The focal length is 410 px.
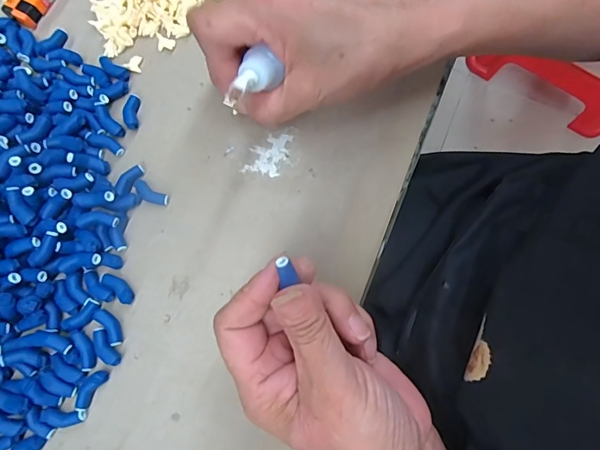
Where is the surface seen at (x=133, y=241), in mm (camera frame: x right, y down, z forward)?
(-106, 10, 260)

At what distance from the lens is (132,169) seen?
263 mm

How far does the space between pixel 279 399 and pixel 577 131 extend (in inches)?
45.56

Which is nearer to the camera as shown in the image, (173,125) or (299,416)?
(299,416)

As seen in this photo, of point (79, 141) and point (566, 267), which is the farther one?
point (79, 141)

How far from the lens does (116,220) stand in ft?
0.82

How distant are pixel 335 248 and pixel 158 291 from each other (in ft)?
0.38

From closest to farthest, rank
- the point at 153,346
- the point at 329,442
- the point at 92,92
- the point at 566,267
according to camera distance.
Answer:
the point at 329,442
the point at 566,267
the point at 153,346
the point at 92,92

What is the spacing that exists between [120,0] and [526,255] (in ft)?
1.02

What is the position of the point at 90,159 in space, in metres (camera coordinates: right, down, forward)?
(-0.135, -0.042, 0.262)

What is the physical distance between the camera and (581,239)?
0.20m

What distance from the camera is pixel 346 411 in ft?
0.57

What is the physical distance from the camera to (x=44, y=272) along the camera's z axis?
0.24m

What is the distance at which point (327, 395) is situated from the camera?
0.578 feet

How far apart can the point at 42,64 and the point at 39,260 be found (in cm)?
13.9

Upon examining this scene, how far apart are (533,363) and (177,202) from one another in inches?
8.64

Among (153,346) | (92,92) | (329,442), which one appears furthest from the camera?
(92,92)

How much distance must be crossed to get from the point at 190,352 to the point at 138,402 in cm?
4.1

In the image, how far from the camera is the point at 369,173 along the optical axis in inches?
10.86

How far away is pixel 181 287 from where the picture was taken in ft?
0.84

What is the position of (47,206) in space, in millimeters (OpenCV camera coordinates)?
(-153, -11, 248)

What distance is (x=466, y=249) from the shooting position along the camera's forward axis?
326 millimetres

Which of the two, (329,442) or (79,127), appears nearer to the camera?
(329,442)
